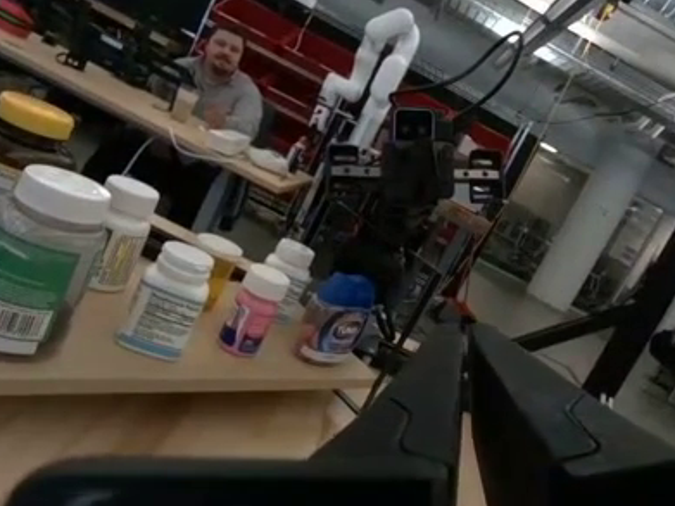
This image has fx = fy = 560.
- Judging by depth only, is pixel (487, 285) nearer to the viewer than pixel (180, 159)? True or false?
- false
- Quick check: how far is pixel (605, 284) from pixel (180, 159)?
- 3.41 m
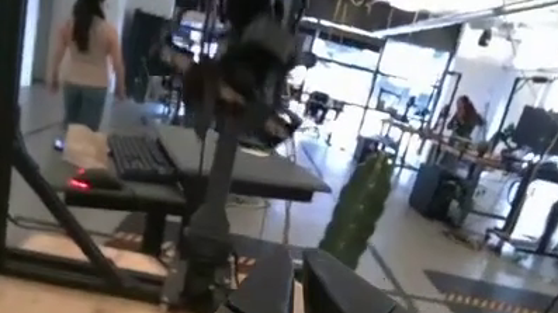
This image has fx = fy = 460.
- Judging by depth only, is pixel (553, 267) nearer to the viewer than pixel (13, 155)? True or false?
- false
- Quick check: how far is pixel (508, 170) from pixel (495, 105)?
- 0.90 m
